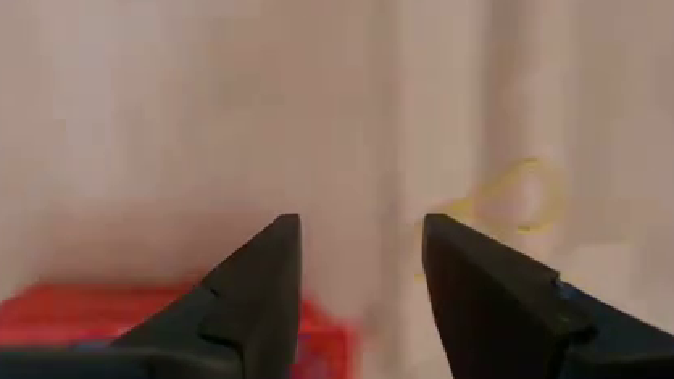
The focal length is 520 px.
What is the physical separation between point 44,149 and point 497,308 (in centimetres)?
20.0

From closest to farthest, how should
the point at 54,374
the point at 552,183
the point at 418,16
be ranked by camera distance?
the point at 54,374, the point at 418,16, the point at 552,183

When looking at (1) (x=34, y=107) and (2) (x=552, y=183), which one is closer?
(1) (x=34, y=107)

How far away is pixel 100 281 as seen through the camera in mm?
232

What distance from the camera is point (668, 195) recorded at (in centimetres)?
28.6

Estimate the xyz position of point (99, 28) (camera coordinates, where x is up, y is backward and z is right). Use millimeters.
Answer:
(65, -201, -95)

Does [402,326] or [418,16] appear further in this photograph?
[402,326]

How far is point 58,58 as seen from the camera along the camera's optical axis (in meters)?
0.201

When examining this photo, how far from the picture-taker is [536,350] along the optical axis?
2.59 inches

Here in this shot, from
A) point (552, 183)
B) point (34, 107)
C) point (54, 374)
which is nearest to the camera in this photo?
point (54, 374)

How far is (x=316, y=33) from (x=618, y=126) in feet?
0.529

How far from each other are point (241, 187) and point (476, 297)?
16.5 cm

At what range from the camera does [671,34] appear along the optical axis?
10.18 inches

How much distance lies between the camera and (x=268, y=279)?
7.5 cm

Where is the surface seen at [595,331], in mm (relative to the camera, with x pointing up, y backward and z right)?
(-17, -64, 31)

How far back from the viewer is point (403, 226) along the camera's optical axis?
10.12 inches

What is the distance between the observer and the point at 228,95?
0.220m

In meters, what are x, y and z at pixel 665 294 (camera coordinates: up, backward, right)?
(-0.059, -0.306, 0.185)

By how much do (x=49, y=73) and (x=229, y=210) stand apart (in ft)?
0.307

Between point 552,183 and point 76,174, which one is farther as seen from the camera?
point 552,183

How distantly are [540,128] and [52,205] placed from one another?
0.227 m

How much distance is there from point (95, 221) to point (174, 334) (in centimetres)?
18.6

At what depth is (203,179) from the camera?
0.229m
